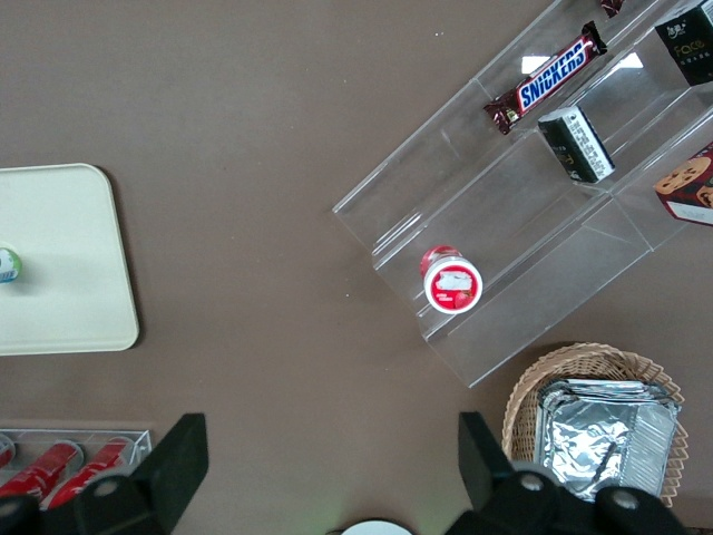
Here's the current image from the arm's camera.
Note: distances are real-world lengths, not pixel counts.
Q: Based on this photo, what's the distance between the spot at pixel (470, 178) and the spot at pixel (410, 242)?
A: 12.3 cm
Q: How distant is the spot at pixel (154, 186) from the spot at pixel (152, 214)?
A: 3.8 cm
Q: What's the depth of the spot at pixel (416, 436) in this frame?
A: 64.2 cm
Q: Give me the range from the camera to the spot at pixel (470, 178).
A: 53.1 cm
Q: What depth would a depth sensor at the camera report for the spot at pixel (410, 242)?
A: 48.4 cm
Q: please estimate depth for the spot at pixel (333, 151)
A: 54.9 cm
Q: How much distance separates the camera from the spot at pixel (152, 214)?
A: 57.9 cm
